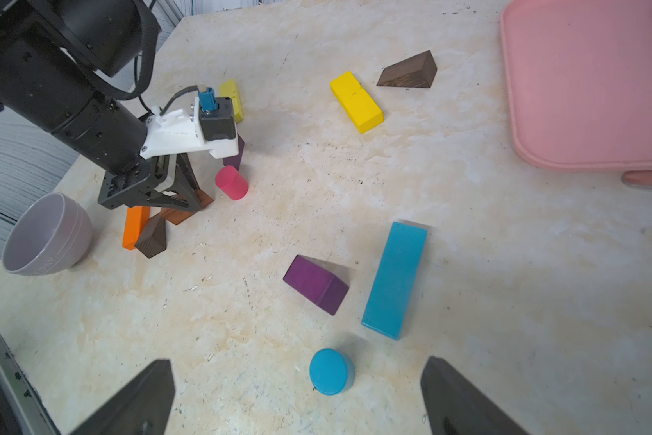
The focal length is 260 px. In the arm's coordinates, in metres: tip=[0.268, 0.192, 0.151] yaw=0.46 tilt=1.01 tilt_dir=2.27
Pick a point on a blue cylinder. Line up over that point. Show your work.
Blue cylinder: at (331, 372)
Where the gripper would land: (364, 368)
Gap right in the picture ≈ -0.020 m
Gap up in the picture ≈ -0.002 m
Picture right, in the arm's axes = (cos(yaw), sin(yaw)) = (cos(0.46), sin(0.46)) = (0.896, 0.444)
Picture up, in the arm's axes = (-sin(yaw), cos(yaw)) = (-0.444, 0.896)
Move = gap right * picture right + gap up * picture up = -0.020 * (0.896, 0.444) + (-0.002) * (-0.444, 0.896) = (-0.017, -0.011) m
Goal = tip + move = (0.268, 0.192) + (-0.017, -0.011) = (0.251, 0.181) m
Distance to move = sqrt((-0.017)^2 + (-0.011)^2) = 0.02025 m
Lined up already (within 0.02 m)? 0.02025 >= 0.02, so no
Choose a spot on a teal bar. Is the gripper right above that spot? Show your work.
Teal bar: at (395, 279)
Where the gripper would land: (364, 368)
Gap right in the picture ≈ 0.035 m
Gap up in the picture ≈ 0.061 m
Picture right, in the arm's axes = (cos(yaw), sin(yaw)) = (cos(0.46), sin(0.46)) = (0.896, 0.444)
Picture up, in the arm's axes = (-sin(yaw), cos(yaw)) = (-0.444, 0.896)
Move = gap right * picture right + gap up * picture up = 0.035 * (0.896, 0.444) + 0.061 * (-0.444, 0.896) = (0.004, 0.070) m
Goal = tip + move = (0.268, 0.192) + (0.004, 0.070) = (0.272, 0.262) m
Distance to move = sqrt(0.004^2 + 0.070^2) = 0.070 m
Lined up (within 0.02 m)? 0.070 >= 0.02, so no
